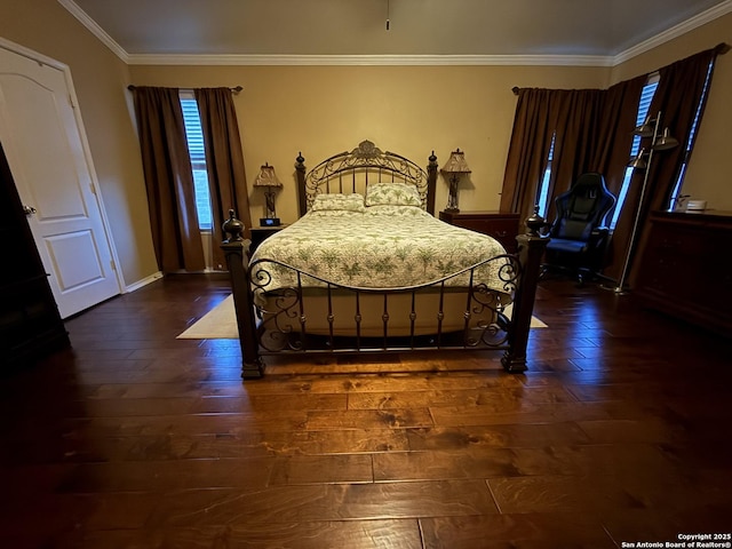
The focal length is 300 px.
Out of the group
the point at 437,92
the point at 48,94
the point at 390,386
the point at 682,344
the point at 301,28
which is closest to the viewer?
the point at 390,386

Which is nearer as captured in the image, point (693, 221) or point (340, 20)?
point (693, 221)

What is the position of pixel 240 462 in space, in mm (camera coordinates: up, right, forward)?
(-786, -523, 1258)

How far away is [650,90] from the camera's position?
3.18 m

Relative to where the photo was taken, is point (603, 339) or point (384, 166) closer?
point (603, 339)

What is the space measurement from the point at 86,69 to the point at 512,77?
460 cm

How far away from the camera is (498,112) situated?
3.76 m

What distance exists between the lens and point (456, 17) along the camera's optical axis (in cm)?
300

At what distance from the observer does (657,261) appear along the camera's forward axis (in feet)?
8.57

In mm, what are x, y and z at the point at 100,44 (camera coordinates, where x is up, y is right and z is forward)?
(2378, -2743, 3105)

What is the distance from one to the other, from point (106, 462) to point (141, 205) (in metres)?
3.37

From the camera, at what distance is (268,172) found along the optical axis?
3682 millimetres

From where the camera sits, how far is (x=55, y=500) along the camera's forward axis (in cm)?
111

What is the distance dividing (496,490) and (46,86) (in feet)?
13.8

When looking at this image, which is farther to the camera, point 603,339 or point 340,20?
point 340,20

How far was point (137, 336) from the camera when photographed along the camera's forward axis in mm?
2332

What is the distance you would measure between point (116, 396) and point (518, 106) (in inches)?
185

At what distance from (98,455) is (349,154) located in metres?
3.56

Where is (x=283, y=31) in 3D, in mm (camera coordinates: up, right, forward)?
(2544, -868, 3150)

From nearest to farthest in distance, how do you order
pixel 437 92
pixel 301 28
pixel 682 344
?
pixel 682 344 < pixel 301 28 < pixel 437 92

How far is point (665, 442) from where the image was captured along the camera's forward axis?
1.33 meters

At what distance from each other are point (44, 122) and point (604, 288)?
5.57 m

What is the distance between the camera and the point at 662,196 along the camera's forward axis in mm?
2936
